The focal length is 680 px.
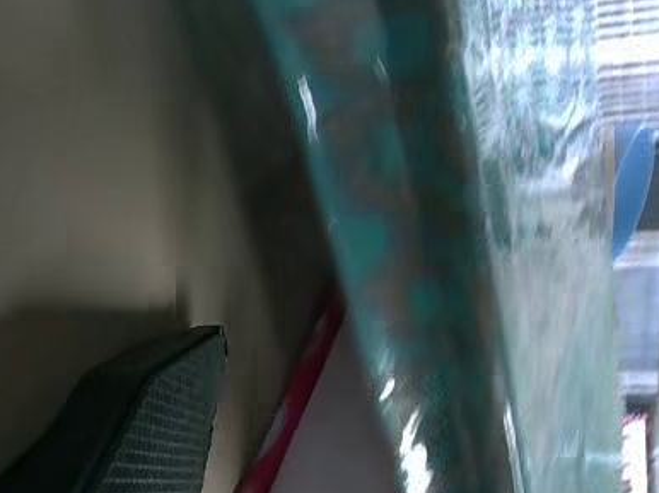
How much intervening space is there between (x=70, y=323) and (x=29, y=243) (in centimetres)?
1.2

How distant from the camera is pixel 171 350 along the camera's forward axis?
84 millimetres

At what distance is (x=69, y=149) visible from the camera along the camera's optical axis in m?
0.084

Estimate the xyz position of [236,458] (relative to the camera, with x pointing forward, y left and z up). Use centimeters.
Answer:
(11.6, 1.6, -3.7)

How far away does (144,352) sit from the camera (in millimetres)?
84

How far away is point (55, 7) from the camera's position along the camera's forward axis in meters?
0.082

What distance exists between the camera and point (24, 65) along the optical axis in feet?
0.256

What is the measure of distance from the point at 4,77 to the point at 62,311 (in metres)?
0.027

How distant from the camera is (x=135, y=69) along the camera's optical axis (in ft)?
0.307

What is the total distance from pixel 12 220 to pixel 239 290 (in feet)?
0.151

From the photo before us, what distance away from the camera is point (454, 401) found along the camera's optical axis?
0.078m

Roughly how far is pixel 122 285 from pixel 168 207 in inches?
0.56

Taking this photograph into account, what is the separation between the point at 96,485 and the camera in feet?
0.205

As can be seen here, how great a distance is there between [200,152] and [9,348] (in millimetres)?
42

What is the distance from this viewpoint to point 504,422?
79mm

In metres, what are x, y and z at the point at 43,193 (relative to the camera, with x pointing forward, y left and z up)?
(0.081, 0.033, 0.006)

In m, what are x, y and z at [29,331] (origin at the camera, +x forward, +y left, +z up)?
(0.080, 0.034, -0.010)
